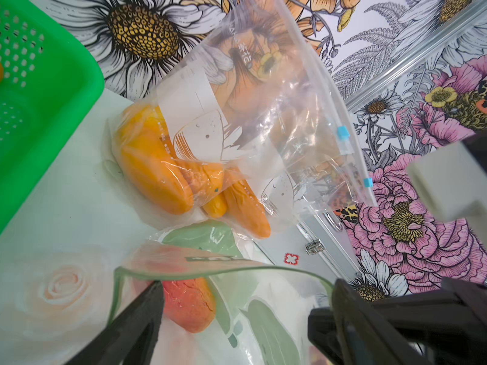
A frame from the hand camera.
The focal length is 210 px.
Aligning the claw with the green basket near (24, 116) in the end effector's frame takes 27.5 centimeters to the left and 3.7 centimeters up.
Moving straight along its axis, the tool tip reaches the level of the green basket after 19.1 centimeters.
